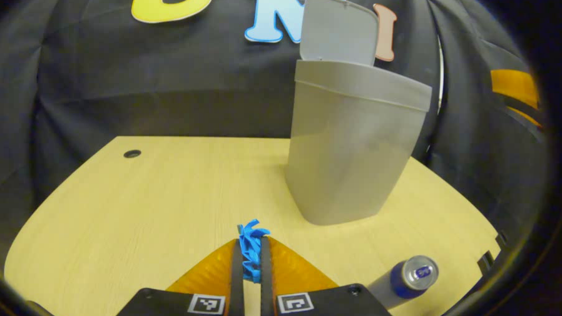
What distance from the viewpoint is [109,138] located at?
0.55 m

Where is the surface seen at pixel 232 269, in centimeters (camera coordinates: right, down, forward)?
(-2.5, 7.3, 9.6)

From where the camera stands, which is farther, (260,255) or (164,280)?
(164,280)

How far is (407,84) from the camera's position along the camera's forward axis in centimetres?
22.0

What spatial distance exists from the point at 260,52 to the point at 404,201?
62.6 cm

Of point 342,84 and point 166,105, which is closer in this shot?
point 342,84

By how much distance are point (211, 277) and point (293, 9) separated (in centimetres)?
73.1

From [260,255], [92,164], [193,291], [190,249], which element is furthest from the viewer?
[92,164]

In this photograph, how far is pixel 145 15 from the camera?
1.207 feet

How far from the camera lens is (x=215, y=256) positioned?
0.11m

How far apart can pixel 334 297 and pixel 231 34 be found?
0.67 m

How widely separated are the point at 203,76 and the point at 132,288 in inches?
24.68

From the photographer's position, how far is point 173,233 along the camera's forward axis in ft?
0.88

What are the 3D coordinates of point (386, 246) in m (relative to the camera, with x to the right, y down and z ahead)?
(0.199, 0.180, 0.295)

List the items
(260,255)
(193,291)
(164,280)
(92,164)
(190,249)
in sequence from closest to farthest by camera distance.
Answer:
(193,291) < (260,255) < (164,280) < (190,249) < (92,164)

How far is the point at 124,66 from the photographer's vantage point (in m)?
0.44

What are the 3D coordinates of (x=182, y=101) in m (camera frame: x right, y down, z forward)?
(-0.311, -0.208, 0.564)

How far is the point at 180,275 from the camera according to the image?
0.20 meters

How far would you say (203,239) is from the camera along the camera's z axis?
0.27m

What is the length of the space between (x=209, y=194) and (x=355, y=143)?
28.7 centimetres

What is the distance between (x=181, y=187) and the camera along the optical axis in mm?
378

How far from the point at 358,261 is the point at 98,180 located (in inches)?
22.50
